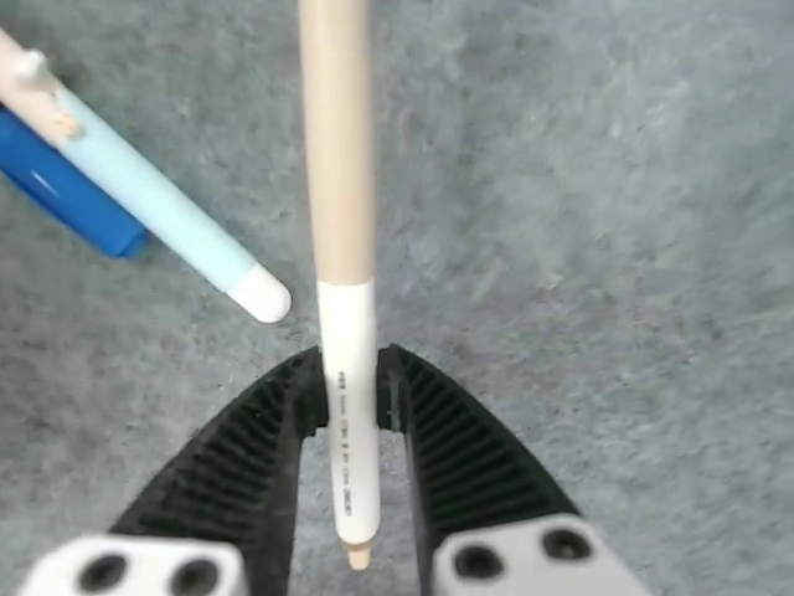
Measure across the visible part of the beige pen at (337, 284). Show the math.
Real span: about 1.2 cm
Opposite edges: (316, 285), (373, 283)
Span in the image = sqrt((373 - 316)^2 + (285 - 283)^2) = 57 px
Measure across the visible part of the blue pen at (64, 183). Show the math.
Real span: about 1.2 cm
Opposite edges: (44, 207), (77, 169)
Span in the image = sqrt((77 - 44)^2 + (207 - 169)^2) = 50 px
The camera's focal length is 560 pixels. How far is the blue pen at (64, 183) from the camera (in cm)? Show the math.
Distance = focal length * real span / span in the image = 560 * 1.2 / 50 = 13.4 cm
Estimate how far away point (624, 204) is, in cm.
14.2
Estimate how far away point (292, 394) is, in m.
0.114
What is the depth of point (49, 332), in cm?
15.1
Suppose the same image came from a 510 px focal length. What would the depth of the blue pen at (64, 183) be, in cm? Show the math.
Distance = focal length * real span / span in the image = 510 * 1.2 / 50 = 12.2 cm
